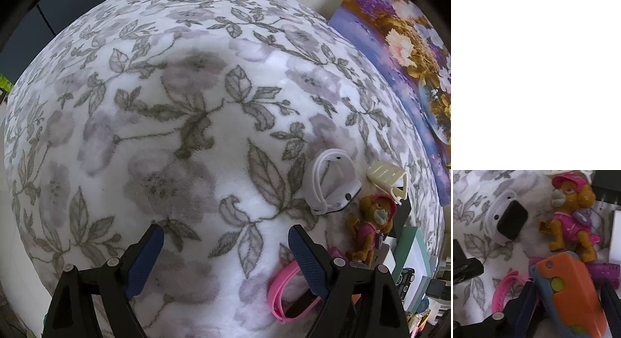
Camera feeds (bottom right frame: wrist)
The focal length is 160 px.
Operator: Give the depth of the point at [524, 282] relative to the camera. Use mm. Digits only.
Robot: 145
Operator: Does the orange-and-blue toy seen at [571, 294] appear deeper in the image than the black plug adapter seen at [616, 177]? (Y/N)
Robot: N
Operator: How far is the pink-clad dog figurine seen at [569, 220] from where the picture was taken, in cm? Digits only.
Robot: 12.9
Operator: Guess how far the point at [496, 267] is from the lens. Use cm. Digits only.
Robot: 17.5
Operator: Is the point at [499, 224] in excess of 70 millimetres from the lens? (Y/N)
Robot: Y
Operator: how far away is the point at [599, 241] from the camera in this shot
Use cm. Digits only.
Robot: 13.6
